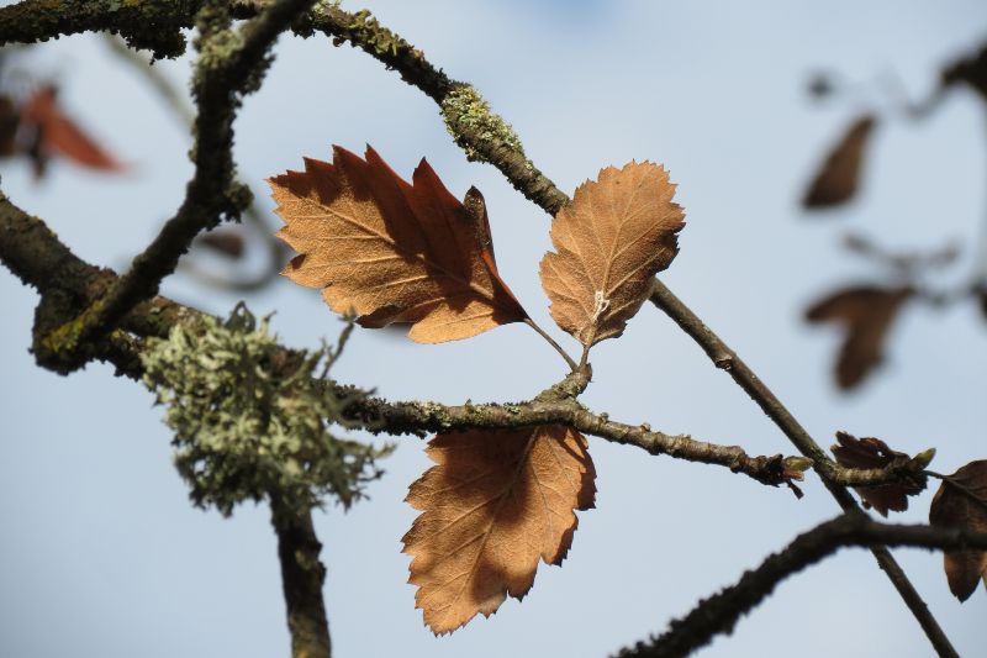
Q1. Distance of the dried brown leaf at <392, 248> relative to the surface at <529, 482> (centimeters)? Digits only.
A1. 5.2

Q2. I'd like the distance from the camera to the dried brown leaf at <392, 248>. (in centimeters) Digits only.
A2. 29.6

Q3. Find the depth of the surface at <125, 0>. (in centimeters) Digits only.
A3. 31.3

